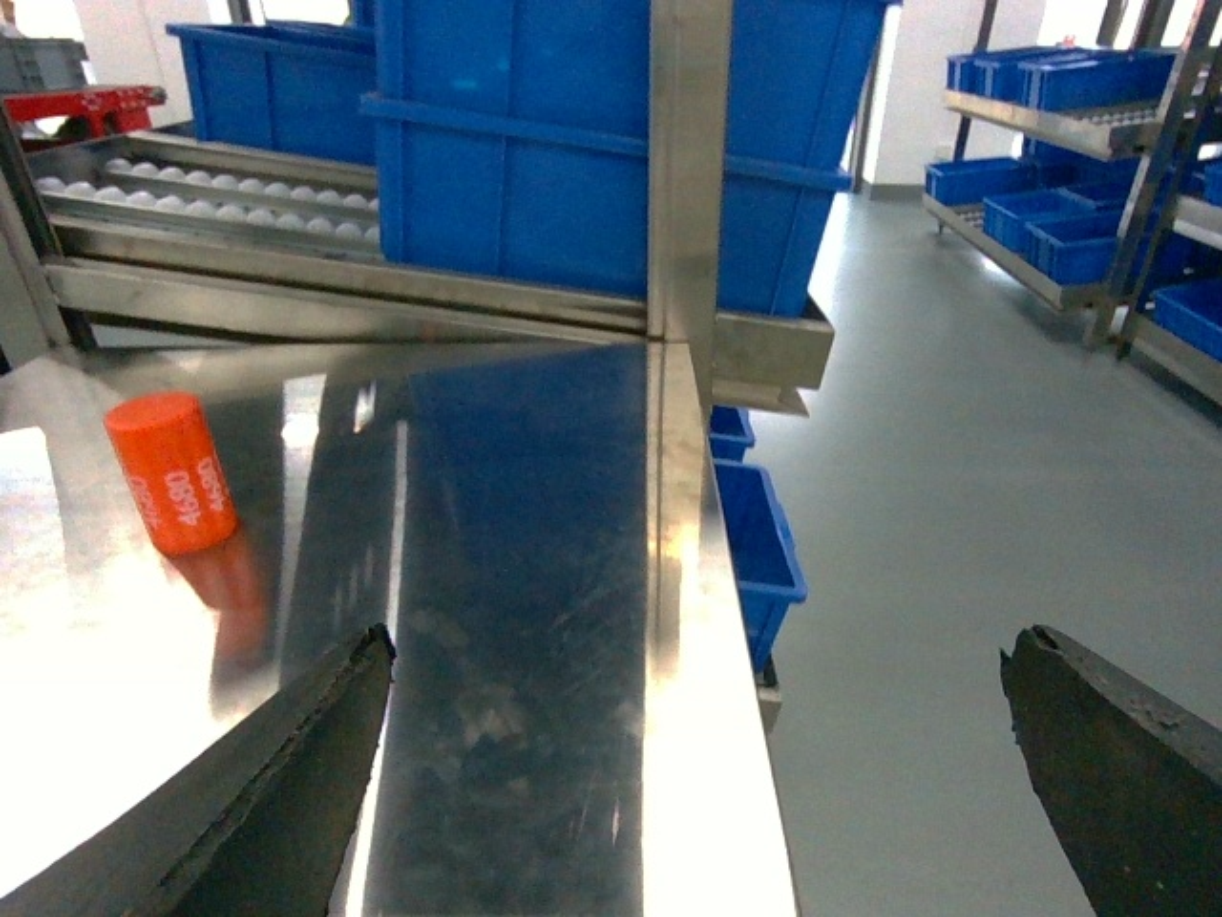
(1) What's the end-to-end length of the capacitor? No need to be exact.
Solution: 9 centimeters
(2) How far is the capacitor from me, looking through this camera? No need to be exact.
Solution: 42 centimeters
